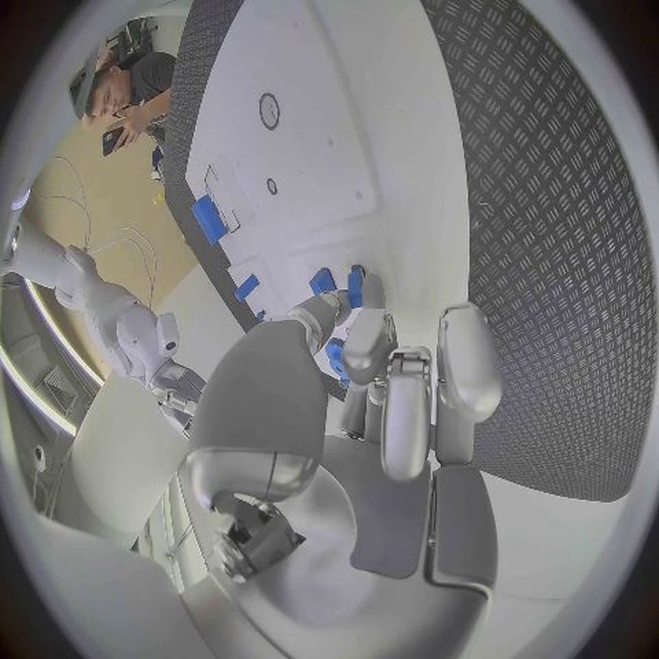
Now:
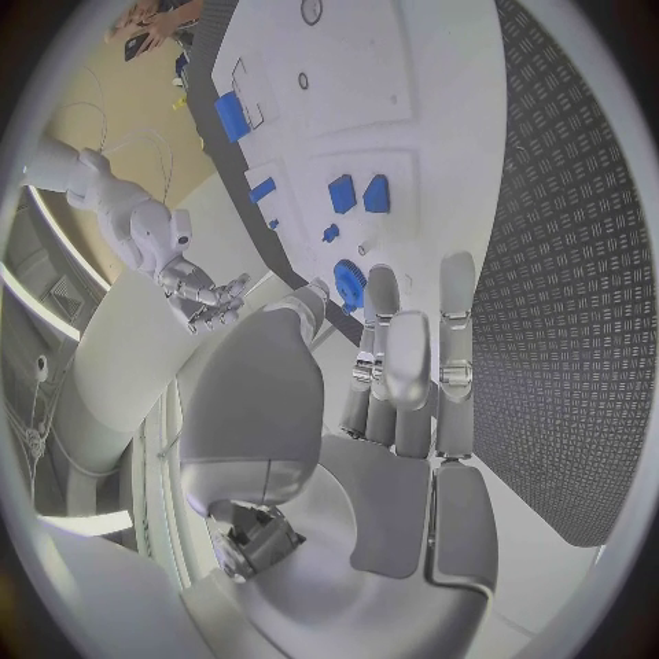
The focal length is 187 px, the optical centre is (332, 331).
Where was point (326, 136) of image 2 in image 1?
[300, 235]
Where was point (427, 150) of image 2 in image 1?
[396, 233]
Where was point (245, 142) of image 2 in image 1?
[224, 241]
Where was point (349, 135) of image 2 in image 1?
[322, 231]
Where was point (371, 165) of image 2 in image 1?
[346, 257]
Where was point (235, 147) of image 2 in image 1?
[216, 248]
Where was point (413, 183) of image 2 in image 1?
[388, 266]
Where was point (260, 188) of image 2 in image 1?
[245, 286]
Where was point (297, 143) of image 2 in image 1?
[274, 242]
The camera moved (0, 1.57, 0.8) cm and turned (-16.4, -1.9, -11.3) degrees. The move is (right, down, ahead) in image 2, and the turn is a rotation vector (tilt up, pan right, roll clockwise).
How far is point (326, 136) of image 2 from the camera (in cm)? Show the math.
Match in image 1: (300, 235)
Lens distortion: too large to triangulate
Depth by eye ≈ 12.5 cm
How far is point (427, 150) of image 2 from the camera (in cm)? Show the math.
Match in image 1: (396, 233)
Lens distortion: too large to triangulate
Depth by eye ≈ 8.0 cm
